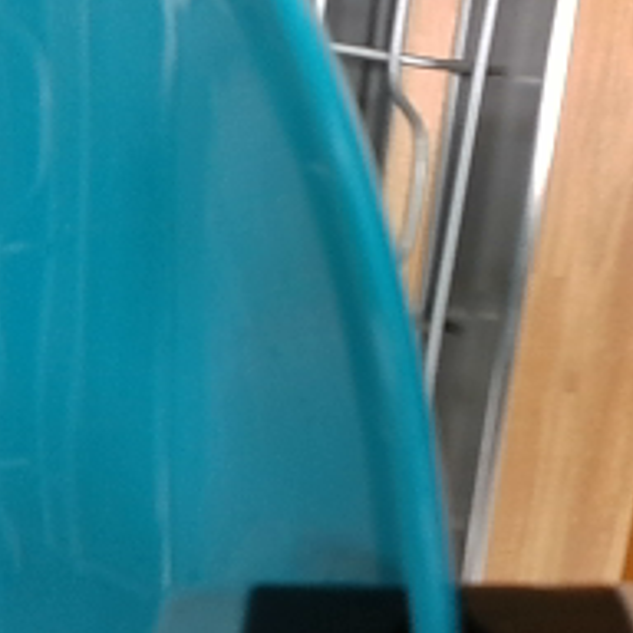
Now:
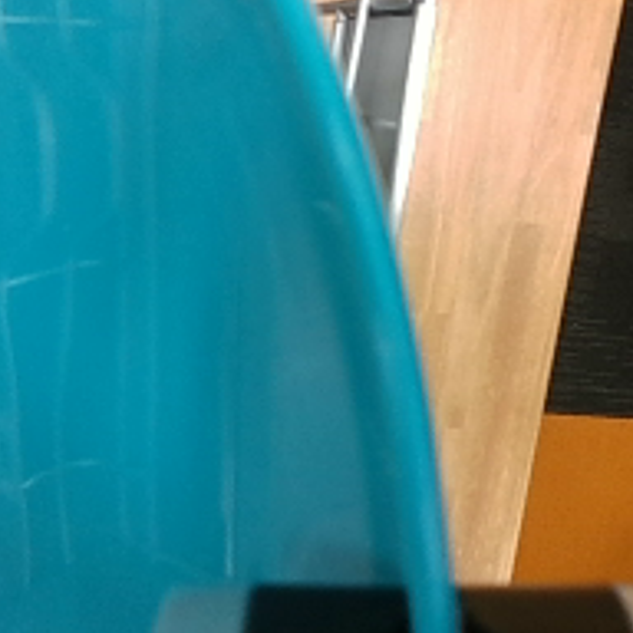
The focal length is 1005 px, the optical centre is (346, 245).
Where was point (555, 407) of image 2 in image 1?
out of view
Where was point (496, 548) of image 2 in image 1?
[611, 517]
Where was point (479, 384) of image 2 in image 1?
[596, 348]
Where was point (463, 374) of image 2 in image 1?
[579, 338]
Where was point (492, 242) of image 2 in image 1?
[609, 203]
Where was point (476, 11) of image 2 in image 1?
out of view
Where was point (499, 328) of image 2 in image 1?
[616, 291]
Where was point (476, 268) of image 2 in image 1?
[592, 230]
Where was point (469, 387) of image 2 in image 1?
[586, 352]
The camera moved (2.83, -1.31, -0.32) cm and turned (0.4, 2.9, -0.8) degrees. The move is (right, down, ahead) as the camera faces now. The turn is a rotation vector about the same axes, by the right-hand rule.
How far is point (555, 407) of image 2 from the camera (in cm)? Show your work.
Match in image 1: out of view, so can't triangulate
Depth ≈ 144.4 cm
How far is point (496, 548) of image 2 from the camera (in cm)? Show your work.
Match in image 1: (611, 517)
Lens distortion: small
With the camera's turn undone = (611, 517) rotated by (-0.4, -2.9, 0.8) degrees = (554, 525)
Shift in x = 554 - 496 = 58 px
Pixels from centre = 554 - 346 = 208 px
Depth = (focal length * move right - pixels from centre * move ahead) / shift = (1005 * 2.83 - 208 * (-0.32)) / 58 = (2844.15 - (-66.56)) / 58 = 2910.71 / 58 = 50.2 cm
